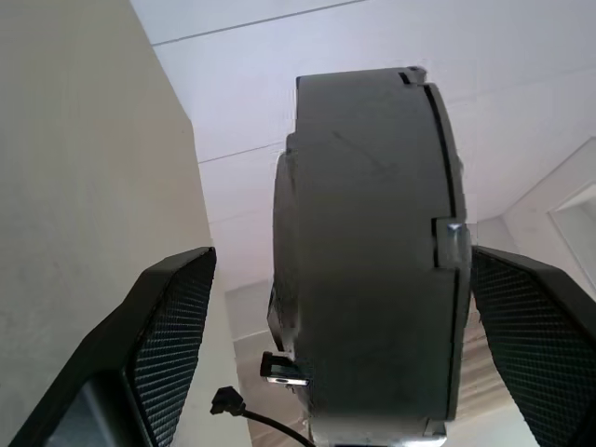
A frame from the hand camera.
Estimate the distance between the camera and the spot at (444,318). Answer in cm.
7.7

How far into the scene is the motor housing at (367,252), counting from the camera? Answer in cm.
7.5

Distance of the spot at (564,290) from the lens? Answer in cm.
7.0

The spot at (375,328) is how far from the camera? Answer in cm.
7.5

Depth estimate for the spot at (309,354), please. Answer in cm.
7.8

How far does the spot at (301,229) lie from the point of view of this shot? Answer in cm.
7.8

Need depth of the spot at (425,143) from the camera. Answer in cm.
8.1

